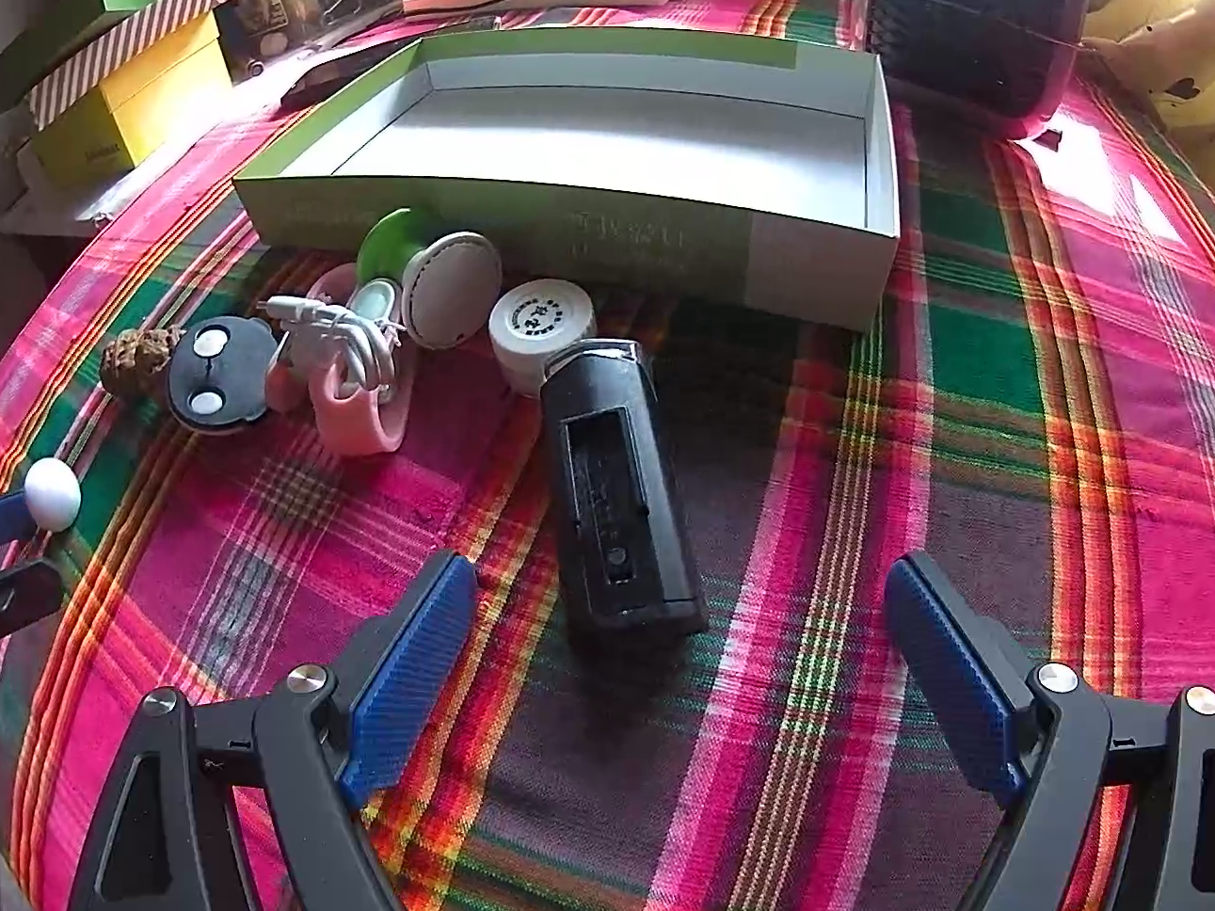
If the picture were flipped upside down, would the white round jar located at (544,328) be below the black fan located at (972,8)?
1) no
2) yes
1) no
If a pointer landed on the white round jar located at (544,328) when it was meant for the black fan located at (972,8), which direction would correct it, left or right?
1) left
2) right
2) right
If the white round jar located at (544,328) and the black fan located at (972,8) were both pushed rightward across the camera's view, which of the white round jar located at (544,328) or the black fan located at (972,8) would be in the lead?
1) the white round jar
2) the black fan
2) the black fan
